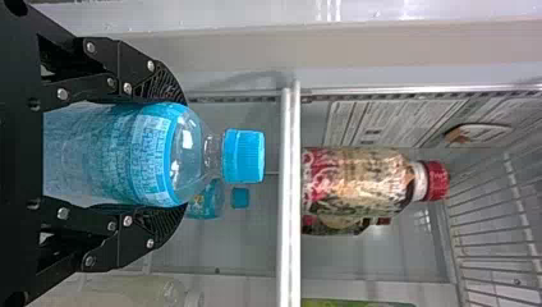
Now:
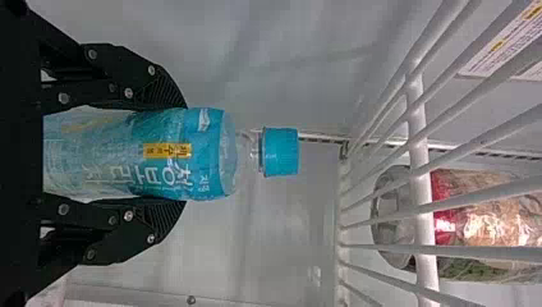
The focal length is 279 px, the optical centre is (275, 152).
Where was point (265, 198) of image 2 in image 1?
[255, 210]
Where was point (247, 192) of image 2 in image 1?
hidden
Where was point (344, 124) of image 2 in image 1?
hidden
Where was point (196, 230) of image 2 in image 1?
[217, 231]
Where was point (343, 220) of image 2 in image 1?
hidden
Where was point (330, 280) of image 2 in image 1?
hidden
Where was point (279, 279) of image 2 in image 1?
[266, 255]
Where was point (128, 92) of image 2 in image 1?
moved
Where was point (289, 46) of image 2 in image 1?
hidden
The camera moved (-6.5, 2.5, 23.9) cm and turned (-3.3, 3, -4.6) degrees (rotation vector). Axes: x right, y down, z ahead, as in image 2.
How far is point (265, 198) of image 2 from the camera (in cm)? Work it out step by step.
In image 1: (255, 210)
Lens distortion: small
Corrected for the turn = (255, 210) rotated by (3.3, -3, 4.6) degrees = (237, 191)
Disparity in x = 237 - 265 = -28 px
Pixels from centre = 237 - 275 = -38 px
Depth = (focal length · move right - pixels from centre · move ahead) / disparity = (279 · (-6.5) - (-38) · 23.9) / (-28) = (-1813.5 - (-908.2)) / (-28) = -905.3 / (-28) = 32.3 cm
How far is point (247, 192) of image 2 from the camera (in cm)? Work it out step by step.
In image 1: hidden, so can't triangulate
Depth by eye ≈ 32.5 cm
